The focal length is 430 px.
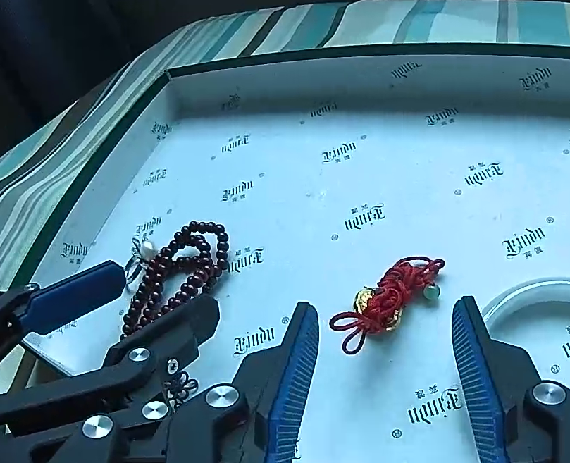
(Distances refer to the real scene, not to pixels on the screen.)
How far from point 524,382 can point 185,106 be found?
0.29m

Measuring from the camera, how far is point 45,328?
0.17 metres

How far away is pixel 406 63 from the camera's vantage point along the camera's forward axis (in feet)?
0.71

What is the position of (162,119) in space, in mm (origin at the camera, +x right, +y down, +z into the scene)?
(-93, -80, 303)

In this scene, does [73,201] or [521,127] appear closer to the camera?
[521,127]

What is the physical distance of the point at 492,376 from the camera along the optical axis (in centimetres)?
7.5

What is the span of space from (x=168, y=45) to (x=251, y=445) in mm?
508

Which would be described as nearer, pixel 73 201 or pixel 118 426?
pixel 118 426

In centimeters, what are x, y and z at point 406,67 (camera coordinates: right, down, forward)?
(6.4, -9.1, 21.9)

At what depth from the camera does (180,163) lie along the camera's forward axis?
275 millimetres

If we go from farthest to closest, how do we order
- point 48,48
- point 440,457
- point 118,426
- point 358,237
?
point 48,48
point 358,237
point 440,457
point 118,426

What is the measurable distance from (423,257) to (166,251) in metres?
0.12

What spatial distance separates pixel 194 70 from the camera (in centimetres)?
28.8

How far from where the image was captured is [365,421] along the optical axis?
0.14 metres

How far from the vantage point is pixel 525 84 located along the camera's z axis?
0.19m

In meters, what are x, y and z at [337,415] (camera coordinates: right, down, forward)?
(0.016, 0.066, 0.145)

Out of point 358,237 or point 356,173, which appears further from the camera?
point 356,173

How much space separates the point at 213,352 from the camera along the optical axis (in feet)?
0.59

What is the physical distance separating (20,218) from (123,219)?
0.15 meters

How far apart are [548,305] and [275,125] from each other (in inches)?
7.44

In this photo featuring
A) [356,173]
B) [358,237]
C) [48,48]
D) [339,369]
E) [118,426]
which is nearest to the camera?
[118,426]

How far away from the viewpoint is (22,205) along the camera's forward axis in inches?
13.44

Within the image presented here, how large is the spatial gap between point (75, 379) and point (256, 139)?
184 millimetres
